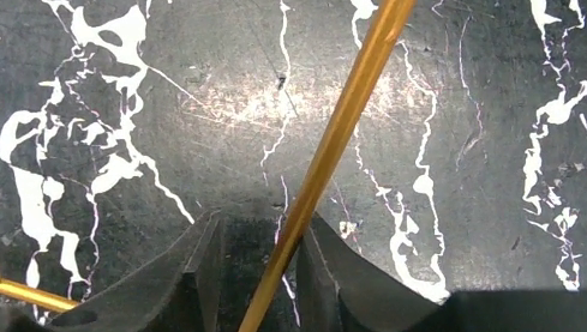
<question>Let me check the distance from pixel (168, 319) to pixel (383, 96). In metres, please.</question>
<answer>0.136 metres</answer>
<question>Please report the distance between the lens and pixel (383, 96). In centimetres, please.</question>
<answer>19.2 centimetres</answer>
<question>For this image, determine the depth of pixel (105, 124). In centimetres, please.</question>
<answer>18.7 centimetres</answer>
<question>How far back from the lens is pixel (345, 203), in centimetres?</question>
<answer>19.1 centimetres</answer>
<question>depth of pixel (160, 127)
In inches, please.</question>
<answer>7.4 inches</answer>
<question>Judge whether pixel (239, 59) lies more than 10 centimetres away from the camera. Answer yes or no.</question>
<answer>Yes</answer>
